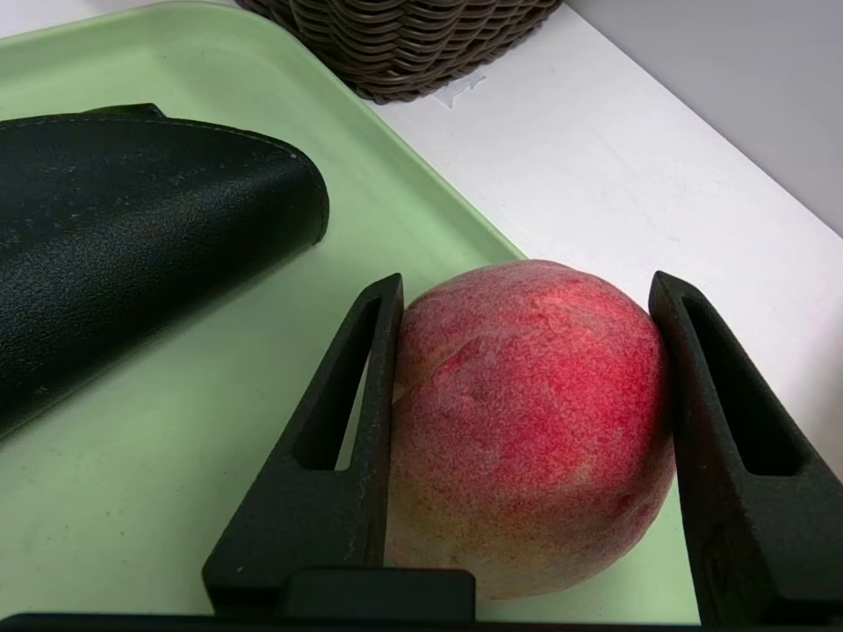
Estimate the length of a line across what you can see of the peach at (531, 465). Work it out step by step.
True size ≈ 6.7 cm
Edges: (526, 595), (541, 260)
Size in the image = √((541 − 526)² + (595 − 260)²) = 335 px
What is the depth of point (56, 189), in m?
0.12
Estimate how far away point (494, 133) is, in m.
0.24
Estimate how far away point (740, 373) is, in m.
0.10
